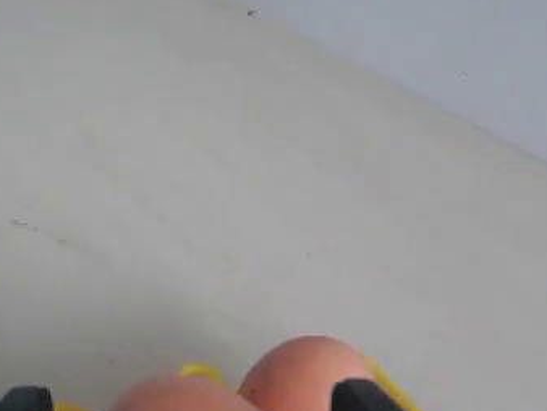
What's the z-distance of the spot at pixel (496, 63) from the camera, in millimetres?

Approximately 581 mm

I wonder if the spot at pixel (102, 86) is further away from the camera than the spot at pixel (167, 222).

Yes

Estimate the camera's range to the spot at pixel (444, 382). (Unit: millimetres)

Approximately 361 mm

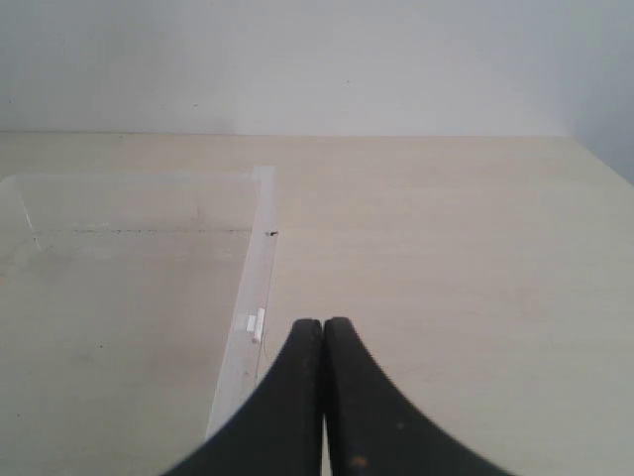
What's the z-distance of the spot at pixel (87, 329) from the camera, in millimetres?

Approximately 333 mm

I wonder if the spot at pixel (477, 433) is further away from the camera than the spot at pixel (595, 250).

No

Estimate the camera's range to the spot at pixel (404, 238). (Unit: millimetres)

Approximately 445 mm

